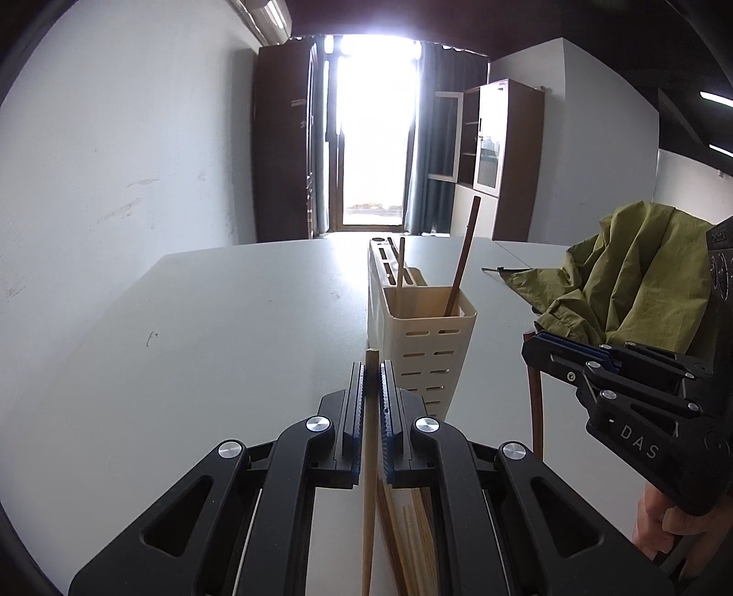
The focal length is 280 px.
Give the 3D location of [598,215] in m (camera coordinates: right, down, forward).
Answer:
(2.090, -0.810, 1.874)

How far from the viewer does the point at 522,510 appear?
1.68 inches

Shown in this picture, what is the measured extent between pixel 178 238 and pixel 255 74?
5.208ft

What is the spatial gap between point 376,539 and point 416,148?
328.2cm

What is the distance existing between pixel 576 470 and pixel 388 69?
363.5 cm

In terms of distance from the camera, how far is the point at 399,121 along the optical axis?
2780 millimetres

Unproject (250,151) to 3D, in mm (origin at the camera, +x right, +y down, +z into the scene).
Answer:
(-938, -1174, 1811)

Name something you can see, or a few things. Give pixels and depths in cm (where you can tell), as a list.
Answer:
- light wooden chopstick (369, 482)
- cream utensil holder (419, 330): 22.4 cm
- white table (206, 330): 44.8 cm

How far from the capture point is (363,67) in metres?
2.409

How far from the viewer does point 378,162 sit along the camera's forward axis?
3051 mm

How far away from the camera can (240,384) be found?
35.3cm

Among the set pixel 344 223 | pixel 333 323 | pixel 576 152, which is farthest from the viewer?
pixel 344 223

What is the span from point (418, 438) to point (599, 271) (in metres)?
0.606

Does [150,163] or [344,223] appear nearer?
[150,163]

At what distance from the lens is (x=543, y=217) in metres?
2.039

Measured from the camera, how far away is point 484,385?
14.50 inches

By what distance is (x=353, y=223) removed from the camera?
3.372 metres

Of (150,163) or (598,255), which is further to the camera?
(150,163)
